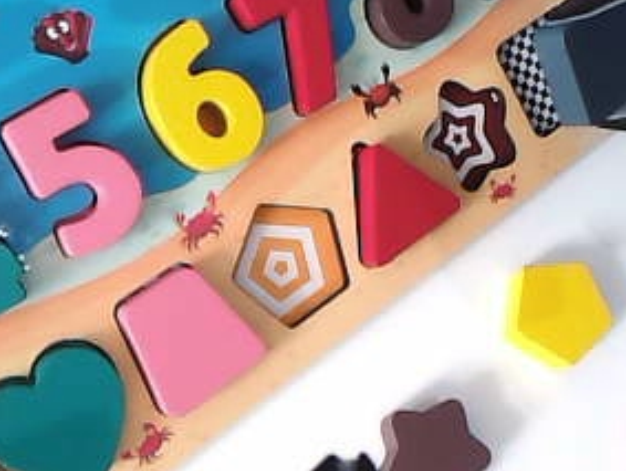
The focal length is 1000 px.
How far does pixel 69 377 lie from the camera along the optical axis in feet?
0.715

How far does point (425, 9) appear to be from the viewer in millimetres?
261

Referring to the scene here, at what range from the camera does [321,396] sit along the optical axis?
24.8cm

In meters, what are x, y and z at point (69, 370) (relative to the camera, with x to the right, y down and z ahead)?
(-0.052, 0.029, 0.218)

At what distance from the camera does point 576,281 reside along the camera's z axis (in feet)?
0.884

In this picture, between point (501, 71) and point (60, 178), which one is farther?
point (501, 71)

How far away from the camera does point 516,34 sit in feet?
0.914

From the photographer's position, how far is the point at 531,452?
267 millimetres

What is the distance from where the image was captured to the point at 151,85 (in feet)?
0.752

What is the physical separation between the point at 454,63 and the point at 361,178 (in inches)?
1.74

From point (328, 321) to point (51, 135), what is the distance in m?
0.078

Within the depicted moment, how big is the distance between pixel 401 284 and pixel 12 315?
96 millimetres

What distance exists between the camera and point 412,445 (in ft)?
0.805

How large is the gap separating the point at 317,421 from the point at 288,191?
5.7cm

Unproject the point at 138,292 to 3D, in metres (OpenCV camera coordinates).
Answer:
(-0.039, 0.013, 0.228)

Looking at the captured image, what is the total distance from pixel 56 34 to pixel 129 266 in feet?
0.169

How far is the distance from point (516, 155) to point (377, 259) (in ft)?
0.180

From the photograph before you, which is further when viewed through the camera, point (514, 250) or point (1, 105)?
point (514, 250)

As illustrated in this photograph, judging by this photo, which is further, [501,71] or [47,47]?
[501,71]

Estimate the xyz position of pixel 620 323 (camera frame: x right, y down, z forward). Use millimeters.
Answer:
(89, 25, 283)

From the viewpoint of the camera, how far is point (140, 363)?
0.741 feet
